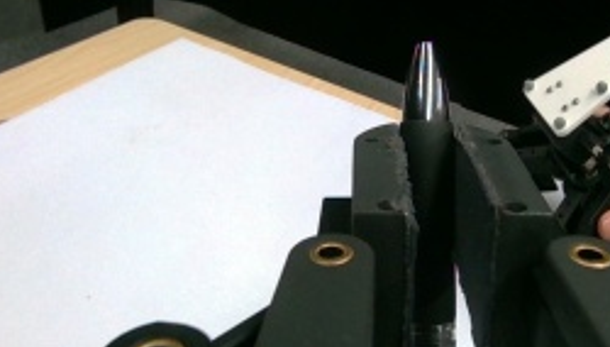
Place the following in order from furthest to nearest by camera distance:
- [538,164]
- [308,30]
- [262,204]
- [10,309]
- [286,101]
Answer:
1. [308,30]
2. [286,101]
3. [262,204]
4. [538,164]
5. [10,309]

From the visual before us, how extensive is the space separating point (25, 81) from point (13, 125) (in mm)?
96

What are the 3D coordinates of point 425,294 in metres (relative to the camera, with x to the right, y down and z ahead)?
(0.023, 0.023, 0.101)

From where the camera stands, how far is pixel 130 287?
13.17 inches

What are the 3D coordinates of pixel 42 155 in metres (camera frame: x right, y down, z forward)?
(-0.191, -0.015, 0.418)

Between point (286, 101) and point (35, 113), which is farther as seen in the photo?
point (286, 101)

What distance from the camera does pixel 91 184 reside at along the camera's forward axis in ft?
1.307

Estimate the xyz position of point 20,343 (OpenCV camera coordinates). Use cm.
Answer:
(-14.6, 8.7, 30.4)

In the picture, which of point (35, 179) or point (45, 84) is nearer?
point (35, 179)

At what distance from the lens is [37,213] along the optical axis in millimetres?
374

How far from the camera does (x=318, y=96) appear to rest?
0.516 m

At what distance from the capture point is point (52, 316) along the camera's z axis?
31.6 centimetres

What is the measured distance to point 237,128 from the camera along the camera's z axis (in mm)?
464

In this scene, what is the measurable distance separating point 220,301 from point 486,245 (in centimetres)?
27.2

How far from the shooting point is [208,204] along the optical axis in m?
0.393

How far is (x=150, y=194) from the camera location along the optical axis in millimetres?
396

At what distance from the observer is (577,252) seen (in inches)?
2.70

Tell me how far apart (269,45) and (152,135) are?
4.334ft

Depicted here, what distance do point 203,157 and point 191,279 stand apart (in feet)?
0.389

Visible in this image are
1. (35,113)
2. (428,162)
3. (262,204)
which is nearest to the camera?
(428,162)

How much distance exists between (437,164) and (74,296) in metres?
0.283

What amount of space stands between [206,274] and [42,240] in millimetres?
104

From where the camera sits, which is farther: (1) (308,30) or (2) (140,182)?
(1) (308,30)
